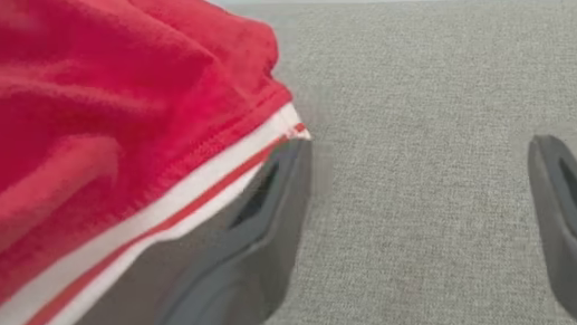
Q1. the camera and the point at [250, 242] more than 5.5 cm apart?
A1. yes

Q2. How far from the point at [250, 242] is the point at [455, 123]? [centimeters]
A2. 18.8 cm

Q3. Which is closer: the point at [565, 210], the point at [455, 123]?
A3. the point at [565, 210]

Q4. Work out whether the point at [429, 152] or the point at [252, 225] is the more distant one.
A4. the point at [429, 152]

